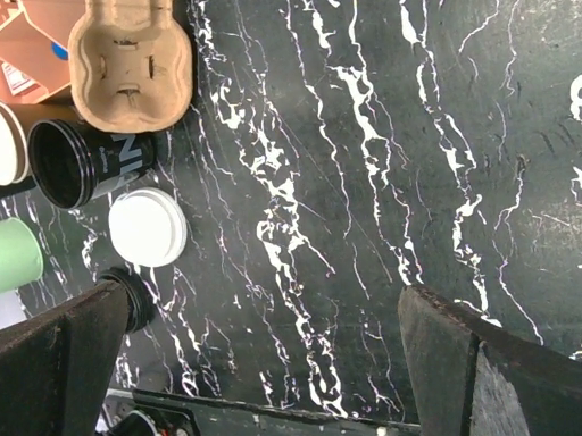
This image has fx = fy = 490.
Only counting the approach direction, the brown pulp cup carrier is forward of the fingertip plane by 32 cm.
The off-center distance of the brown pulp cup carrier from the gripper centerline is 13 cm to the left.
